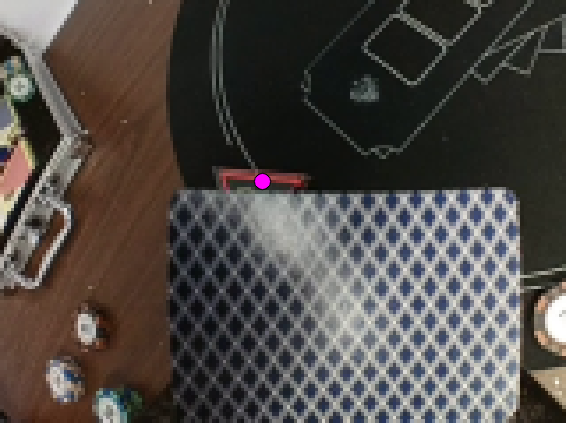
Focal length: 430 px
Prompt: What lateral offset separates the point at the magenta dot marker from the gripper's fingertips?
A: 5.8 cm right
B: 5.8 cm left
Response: B

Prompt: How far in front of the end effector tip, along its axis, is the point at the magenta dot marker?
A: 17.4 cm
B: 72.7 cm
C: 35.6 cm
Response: A

